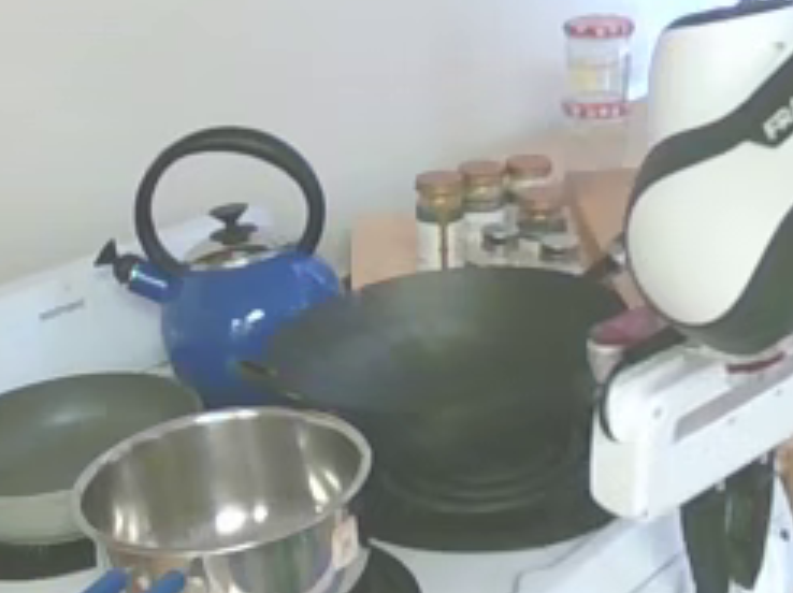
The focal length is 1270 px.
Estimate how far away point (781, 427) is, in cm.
72.3
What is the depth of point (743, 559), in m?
0.752
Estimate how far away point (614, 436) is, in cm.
65.6
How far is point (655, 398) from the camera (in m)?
0.645
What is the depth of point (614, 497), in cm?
66.5
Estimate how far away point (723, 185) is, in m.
0.510
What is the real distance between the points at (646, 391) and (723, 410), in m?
0.067
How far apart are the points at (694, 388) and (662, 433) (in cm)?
3.1
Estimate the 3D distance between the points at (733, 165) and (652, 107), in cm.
14.5
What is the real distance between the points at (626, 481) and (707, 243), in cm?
18.0
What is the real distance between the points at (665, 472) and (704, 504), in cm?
6.9
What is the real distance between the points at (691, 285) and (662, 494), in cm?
17.6
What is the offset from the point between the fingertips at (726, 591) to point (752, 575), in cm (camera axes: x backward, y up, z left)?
0.7, 1.1, -1.3
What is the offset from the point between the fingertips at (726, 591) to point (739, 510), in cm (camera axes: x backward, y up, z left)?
1.9, 5.1, -0.2
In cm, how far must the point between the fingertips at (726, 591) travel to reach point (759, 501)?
6.3
